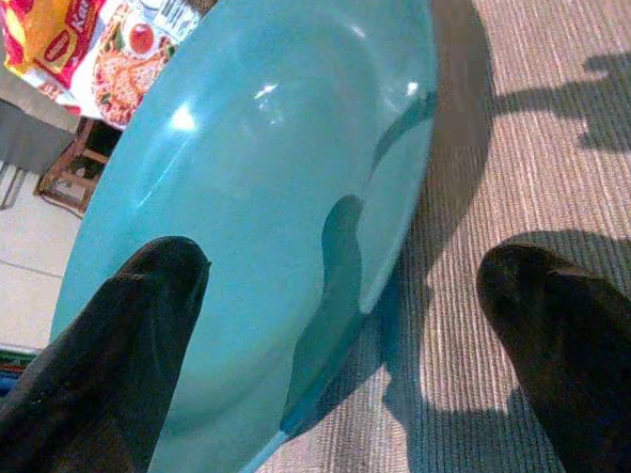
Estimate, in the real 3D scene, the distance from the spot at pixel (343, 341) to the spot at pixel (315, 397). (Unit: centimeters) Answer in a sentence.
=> Taking depth into account, the spot at pixel (343, 341) and the spot at pixel (315, 397) are 1.9 cm apart.
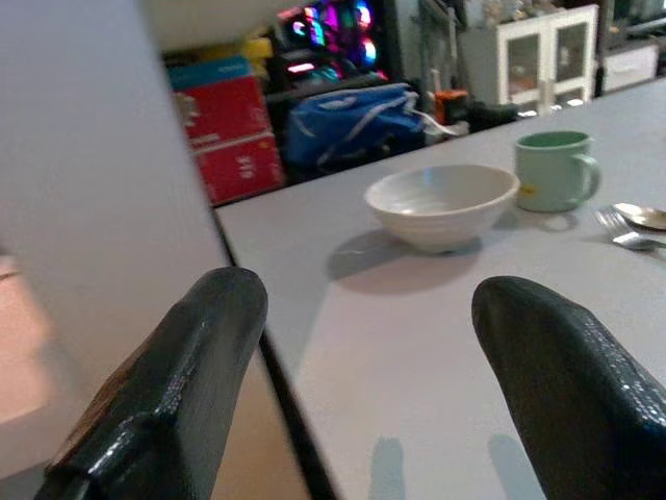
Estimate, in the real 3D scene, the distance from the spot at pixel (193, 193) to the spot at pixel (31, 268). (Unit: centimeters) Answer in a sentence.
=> Taking depth into account, the spot at pixel (193, 193) and the spot at pixel (31, 268) are 7.9 cm apart.
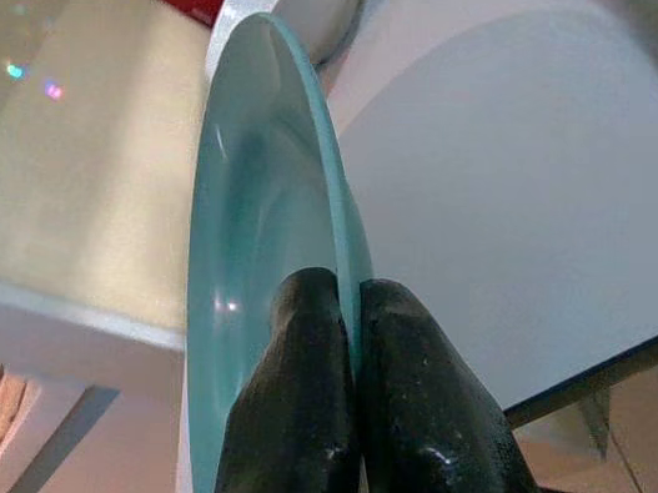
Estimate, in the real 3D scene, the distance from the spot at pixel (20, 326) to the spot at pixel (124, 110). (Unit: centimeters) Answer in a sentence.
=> Taking depth into account, the spot at pixel (20, 326) and the spot at pixel (124, 110) are 29.6 cm apart.
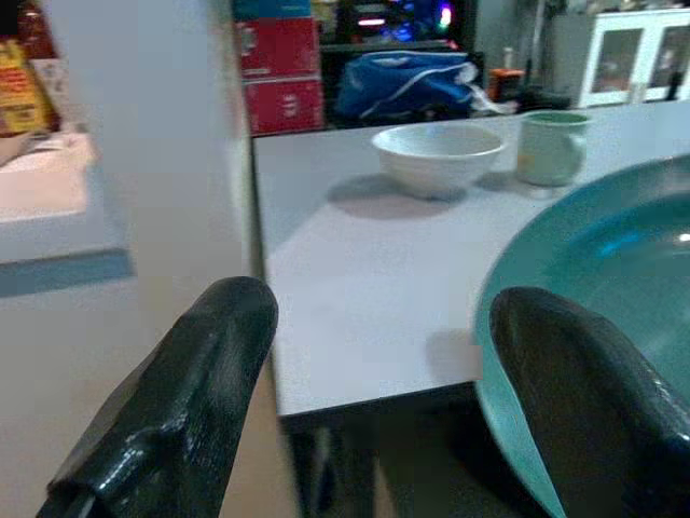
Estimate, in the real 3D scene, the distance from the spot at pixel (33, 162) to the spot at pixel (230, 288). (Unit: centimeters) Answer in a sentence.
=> Taking depth into account, the spot at pixel (33, 162) and the spot at pixel (230, 288) are 48.8 cm apart.
